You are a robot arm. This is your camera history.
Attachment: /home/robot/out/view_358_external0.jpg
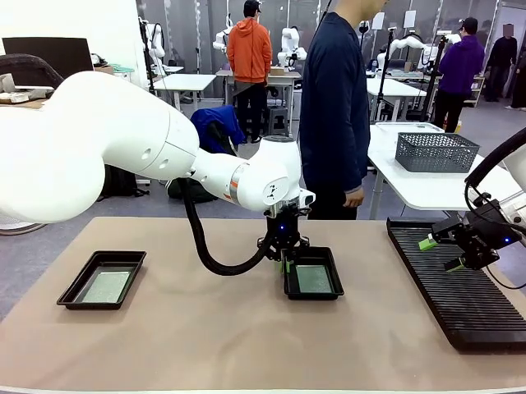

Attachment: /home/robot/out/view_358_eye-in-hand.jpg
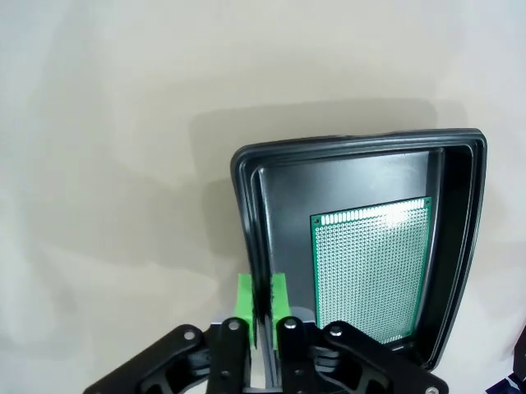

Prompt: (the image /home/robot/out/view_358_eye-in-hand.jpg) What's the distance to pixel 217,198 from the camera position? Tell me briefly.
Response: Maybe 15.6 centimetres.

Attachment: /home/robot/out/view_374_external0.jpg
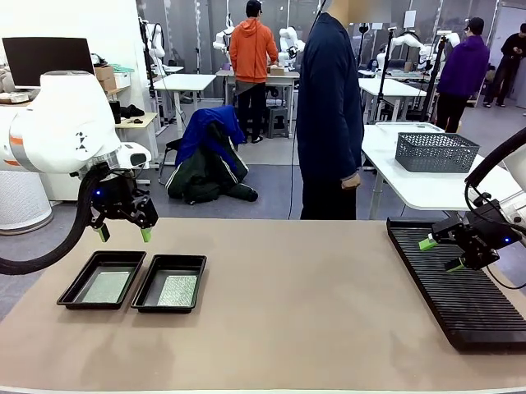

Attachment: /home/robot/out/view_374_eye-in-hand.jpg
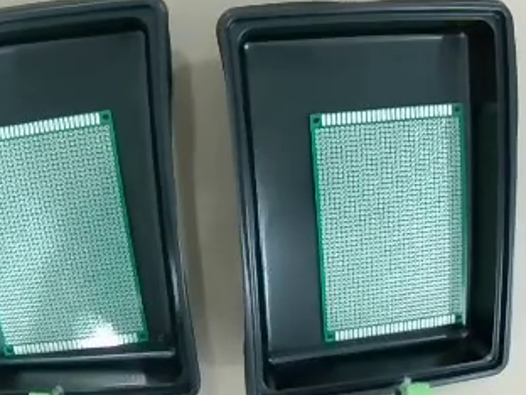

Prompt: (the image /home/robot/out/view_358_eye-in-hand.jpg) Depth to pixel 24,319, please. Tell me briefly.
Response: 17.0 centimetres from the camera.

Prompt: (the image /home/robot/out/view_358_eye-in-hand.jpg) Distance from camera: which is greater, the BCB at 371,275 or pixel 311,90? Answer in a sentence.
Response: The BCB at 371,275 lies farther out.

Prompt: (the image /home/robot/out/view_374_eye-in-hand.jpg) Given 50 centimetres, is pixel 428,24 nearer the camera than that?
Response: yep

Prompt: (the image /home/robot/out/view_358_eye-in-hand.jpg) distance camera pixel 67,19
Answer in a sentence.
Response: It's roughly 11.4 centimetres from the lens.

